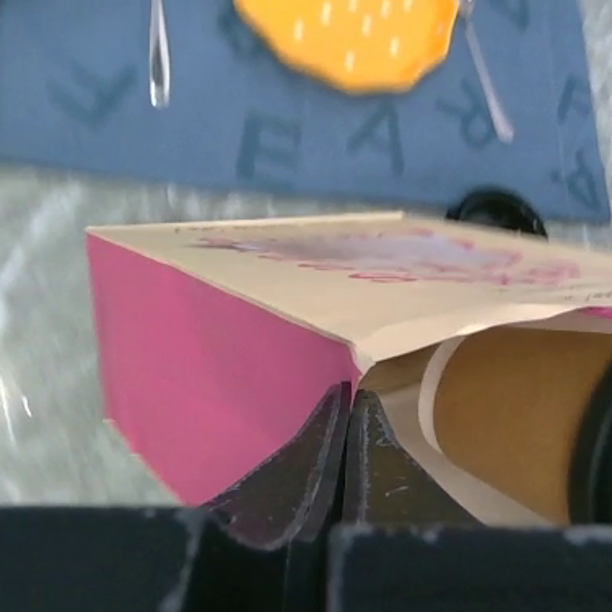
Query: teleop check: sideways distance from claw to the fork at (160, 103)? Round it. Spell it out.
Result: fifteen centimetres left
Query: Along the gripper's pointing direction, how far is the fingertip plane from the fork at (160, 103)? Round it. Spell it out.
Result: thirty-one centimetres
